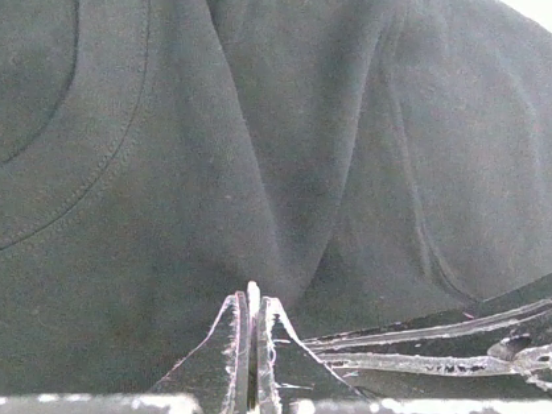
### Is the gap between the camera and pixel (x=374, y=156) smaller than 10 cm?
No.

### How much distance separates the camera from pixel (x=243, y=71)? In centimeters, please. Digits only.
21

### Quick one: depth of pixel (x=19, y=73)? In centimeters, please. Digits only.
17

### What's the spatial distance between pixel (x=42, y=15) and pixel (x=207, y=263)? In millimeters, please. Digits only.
100

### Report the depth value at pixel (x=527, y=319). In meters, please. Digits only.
0.11

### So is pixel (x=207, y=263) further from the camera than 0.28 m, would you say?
No.

